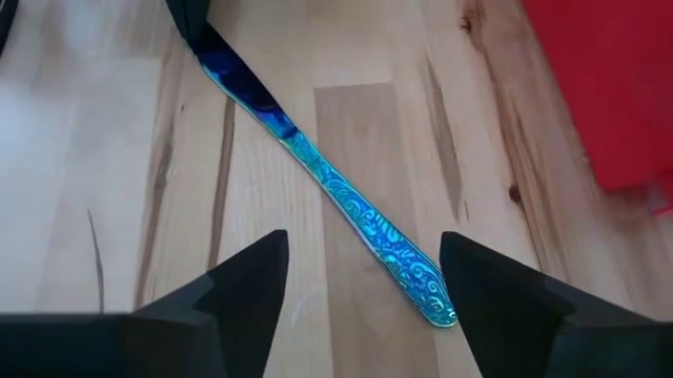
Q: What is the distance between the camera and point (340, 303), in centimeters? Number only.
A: 15.1
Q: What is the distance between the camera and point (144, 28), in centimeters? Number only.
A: 20.6
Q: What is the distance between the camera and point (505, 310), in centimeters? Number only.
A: 7.3
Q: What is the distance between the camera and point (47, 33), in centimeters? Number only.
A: 20.6
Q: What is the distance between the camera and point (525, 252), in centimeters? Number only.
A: 15.7
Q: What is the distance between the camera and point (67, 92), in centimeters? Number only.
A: 19.1
